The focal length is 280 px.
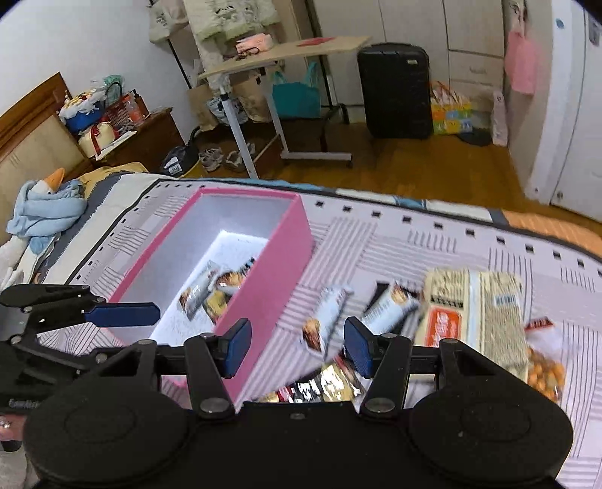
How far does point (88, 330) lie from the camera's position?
0.457m

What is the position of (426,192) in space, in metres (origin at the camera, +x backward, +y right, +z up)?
(-1.083, 0.561, 0.292)

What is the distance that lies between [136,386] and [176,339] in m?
0.387

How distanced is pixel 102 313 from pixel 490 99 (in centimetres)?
184.7

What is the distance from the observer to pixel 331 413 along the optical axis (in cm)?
5.1

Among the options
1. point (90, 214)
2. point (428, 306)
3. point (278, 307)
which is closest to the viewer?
point (428, 306)

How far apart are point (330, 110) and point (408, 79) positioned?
1.531 feet

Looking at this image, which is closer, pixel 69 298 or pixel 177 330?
pixel 69 298

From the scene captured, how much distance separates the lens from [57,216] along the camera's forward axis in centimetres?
72.4

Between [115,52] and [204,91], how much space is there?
0.664 m

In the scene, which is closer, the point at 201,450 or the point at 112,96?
the point at 201,450

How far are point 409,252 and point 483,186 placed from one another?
98.1 cm

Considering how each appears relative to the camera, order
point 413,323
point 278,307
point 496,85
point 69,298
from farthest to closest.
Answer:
point 496,85 → point 278,307 → point 413,323 → point 69,298

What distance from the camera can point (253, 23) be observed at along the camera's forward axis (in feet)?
3.512

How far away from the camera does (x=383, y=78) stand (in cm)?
112.3

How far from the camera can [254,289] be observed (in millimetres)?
316

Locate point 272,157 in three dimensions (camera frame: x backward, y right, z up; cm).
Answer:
(-131.9, -11.3, 50.9)

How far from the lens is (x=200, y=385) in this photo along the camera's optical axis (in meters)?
0.061

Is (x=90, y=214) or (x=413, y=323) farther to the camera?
(x=90, y=214)

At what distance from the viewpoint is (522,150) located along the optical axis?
0.919 metres

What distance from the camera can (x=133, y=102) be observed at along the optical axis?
104.6cm

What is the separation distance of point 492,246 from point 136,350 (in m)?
0.452

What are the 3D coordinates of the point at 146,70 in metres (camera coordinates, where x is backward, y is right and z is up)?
(-1.261, -0.926, 1.178)
